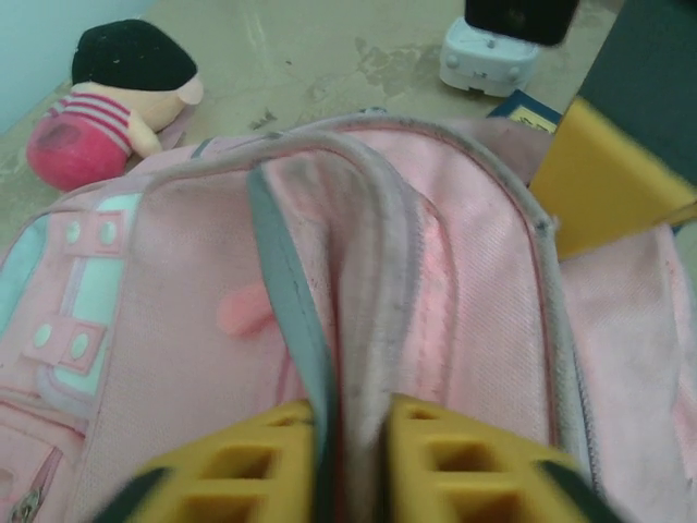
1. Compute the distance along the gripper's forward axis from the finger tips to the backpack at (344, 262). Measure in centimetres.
2.0 cm
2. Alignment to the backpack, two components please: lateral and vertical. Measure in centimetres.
0.2 cm to the left / 2.8 cm up
